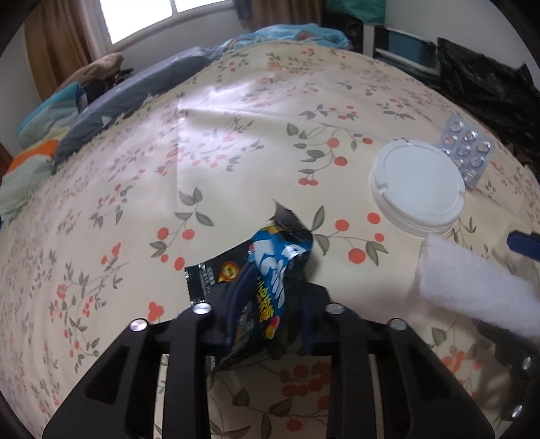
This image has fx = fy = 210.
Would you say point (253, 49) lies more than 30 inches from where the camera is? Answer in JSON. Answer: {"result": false}
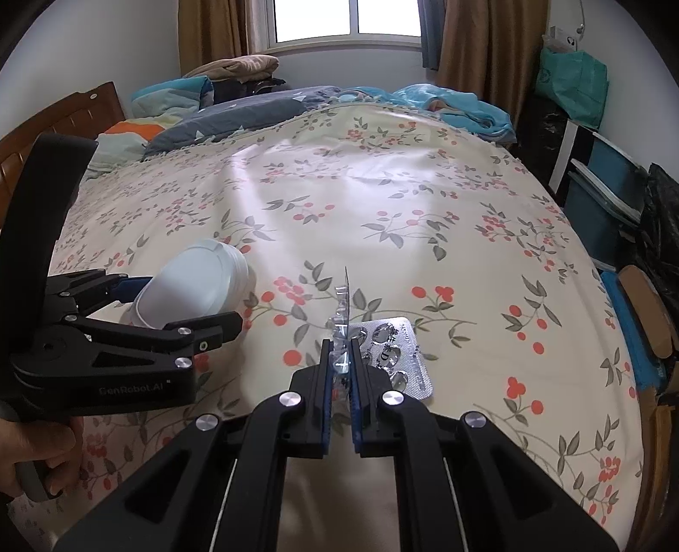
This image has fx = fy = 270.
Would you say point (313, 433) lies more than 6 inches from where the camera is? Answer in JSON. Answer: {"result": false}
